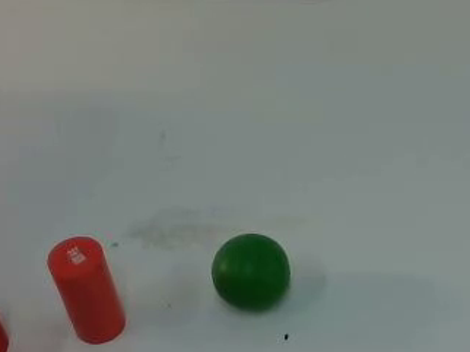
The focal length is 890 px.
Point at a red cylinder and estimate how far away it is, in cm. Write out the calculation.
Position in the image: (76, 260)
Edges: (63, 300), (112, 280)
Span in the image = sqrt((112 - 63)**2 + (300 - 280)**2) = 53 px
Real span ~ 2.7 cm
Depth = focal length * real span / span in the image = 890 * 2.7 / 53 = 45.3 cm
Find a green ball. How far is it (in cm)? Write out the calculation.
Position in the image: (251, 263)
Edges: (212, 272), (289, 272)
Span in the image = 289 - 212 = 77 px
Real span ~ 4.4 cm
Depth = focal length * real span / span in the image = 890 * 4.4 / 77 = 50.9 cm
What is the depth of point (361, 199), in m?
0.575
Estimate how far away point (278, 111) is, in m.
0.638
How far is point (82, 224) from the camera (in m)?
0.570
